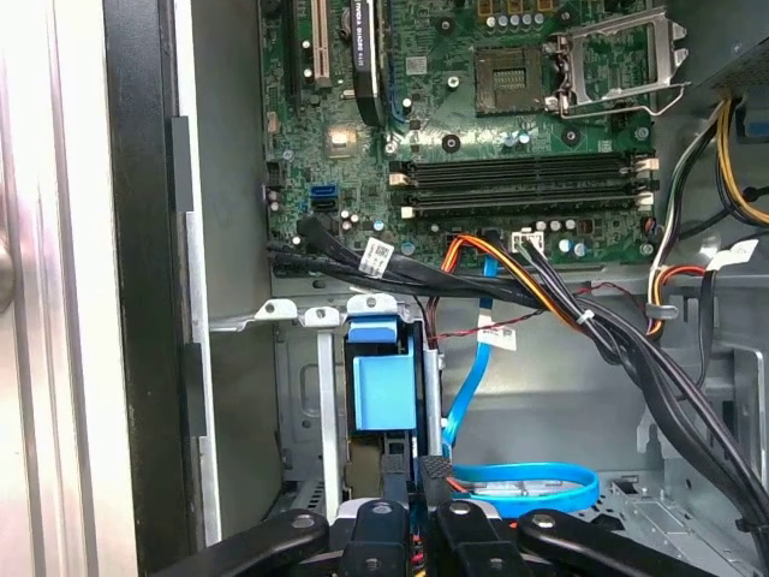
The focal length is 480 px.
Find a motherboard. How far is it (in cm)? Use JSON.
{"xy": [417, 131], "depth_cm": 30.4}
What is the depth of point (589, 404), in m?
0.318
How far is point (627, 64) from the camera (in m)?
0.291
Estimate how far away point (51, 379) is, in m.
0.344
